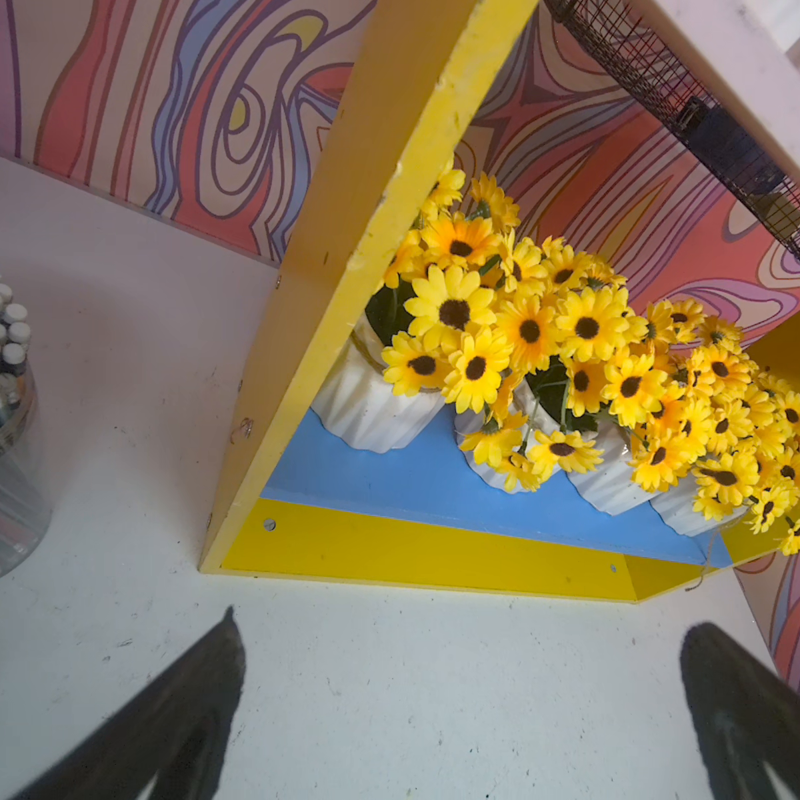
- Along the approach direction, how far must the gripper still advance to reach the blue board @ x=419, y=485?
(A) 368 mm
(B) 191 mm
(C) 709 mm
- (B)
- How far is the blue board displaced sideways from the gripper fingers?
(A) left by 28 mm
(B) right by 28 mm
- (A)
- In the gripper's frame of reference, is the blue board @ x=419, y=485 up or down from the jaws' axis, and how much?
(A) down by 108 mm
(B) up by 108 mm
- (A)
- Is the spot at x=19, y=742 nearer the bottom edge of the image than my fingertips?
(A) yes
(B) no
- (A)
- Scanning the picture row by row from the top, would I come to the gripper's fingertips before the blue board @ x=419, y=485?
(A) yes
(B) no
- (B)
